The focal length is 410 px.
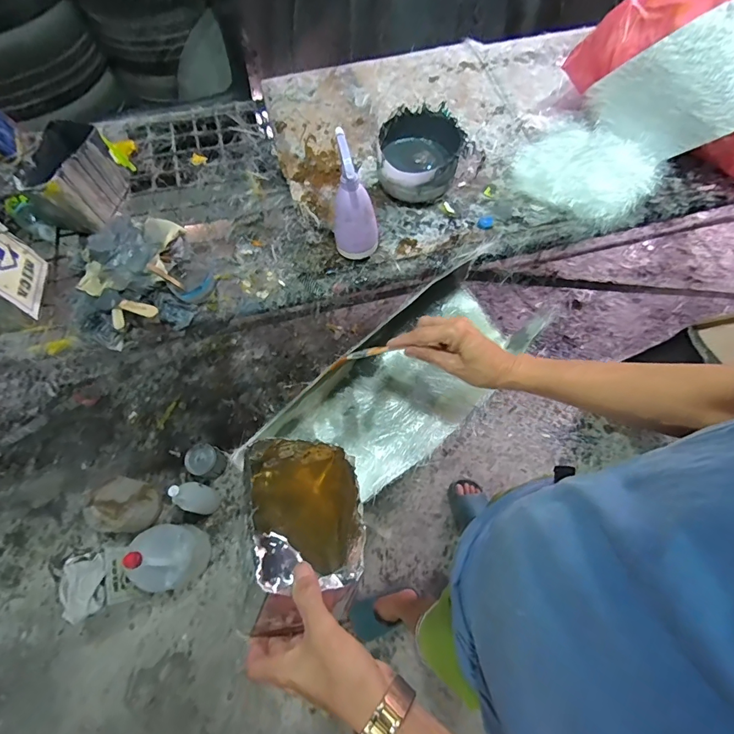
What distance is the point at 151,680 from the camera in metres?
1.16

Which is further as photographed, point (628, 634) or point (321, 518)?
point (321, 518)

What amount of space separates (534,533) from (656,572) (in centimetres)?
12.7

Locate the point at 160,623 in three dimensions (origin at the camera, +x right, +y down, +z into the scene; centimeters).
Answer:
(-61.2, 76.1, 121.3)

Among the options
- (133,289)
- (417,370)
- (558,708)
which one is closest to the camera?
(558,708)

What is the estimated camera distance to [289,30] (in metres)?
1.36

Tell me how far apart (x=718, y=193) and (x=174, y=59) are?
179.5 cm

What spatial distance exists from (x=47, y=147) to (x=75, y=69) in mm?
1098

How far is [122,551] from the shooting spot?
113.2 cm

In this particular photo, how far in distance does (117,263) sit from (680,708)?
93.9cm

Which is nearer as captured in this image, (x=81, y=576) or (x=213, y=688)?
(x=81, y=576)

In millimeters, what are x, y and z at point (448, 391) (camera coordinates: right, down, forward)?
(117, 35, 591)

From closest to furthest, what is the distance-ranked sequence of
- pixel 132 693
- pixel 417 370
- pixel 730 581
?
pixel 730 581
pixel 417 370
pixel 132 693

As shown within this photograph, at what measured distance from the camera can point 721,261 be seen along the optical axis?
1742 millimetres

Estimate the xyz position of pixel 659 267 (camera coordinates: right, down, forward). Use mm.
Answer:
(1212, -414, 1695)

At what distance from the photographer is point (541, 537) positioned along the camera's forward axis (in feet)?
1.17

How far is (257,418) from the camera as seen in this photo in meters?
1.45

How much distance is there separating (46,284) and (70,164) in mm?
231

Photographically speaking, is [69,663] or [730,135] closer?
[730,135]

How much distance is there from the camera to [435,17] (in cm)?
143.5

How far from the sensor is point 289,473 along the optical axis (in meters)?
0.50

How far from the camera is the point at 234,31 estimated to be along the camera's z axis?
130.3 cm

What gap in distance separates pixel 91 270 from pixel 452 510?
1.19 metres
